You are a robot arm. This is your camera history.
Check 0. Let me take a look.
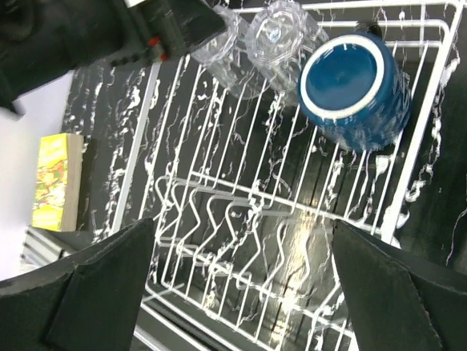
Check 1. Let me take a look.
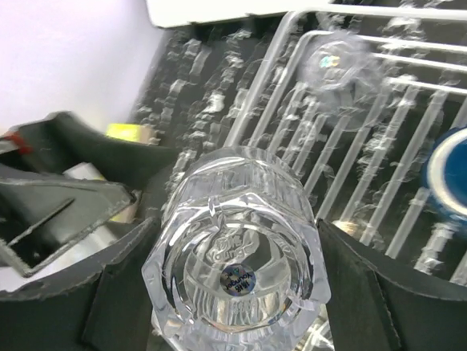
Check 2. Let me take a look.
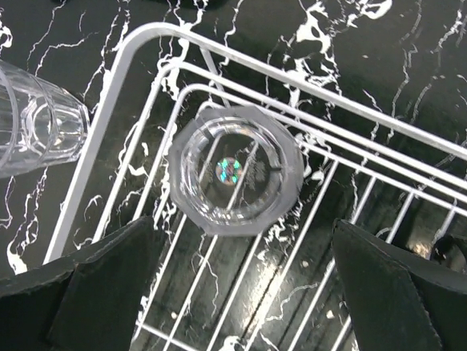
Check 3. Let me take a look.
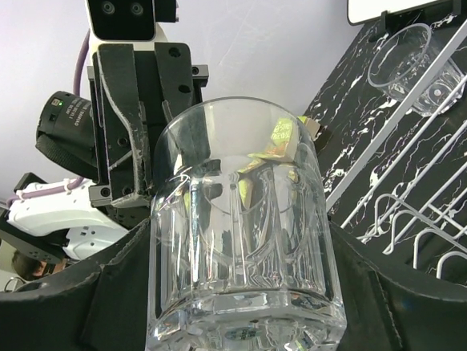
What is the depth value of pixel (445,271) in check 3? Looking through the camera, pixel (445,271) in check 3 is about 297 mm away.
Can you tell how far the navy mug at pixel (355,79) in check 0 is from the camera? The scene depth at the navy mug at pixel (355,79) in check 0 is 253 mm.
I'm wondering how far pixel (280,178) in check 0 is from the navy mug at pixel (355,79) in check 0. A string stretched from the navy mug at pixel (355,79) in check 0 to pixel (280,178) in check 0 would measure 173 mm.
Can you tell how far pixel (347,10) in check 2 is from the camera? The camera's distance to pixel (347,10) in check 2 comes out to 239 mm.
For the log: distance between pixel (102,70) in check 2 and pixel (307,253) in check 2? Measured point to point, pixel (102,70) in check 2 and pixel (307,253) in check 2 are 231 mm apart.
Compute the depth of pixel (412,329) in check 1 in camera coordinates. From the lens, pixel (412,329) in check 1 is about 62 mm away.
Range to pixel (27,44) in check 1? Along the camera's viewing axis, pixel (27,44) in check 1 is 578 mm out.
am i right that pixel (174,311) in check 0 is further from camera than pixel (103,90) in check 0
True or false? False.
